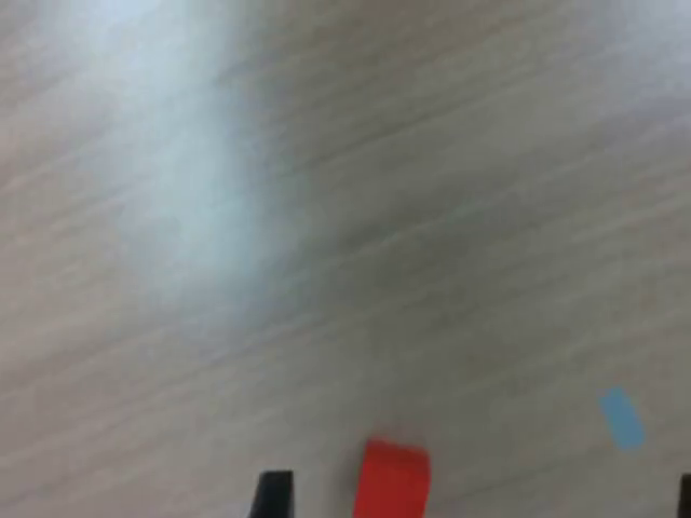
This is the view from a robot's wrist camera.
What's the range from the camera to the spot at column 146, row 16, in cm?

27.3 centimetres.

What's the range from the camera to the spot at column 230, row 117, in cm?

27.0 centimetres.

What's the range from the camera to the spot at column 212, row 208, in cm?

27.2 centimetres.

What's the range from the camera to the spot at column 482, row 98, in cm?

26.1 centimetres.

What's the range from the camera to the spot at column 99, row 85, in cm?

27.5 centimetres.

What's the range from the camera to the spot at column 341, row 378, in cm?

27.0 centimetres.

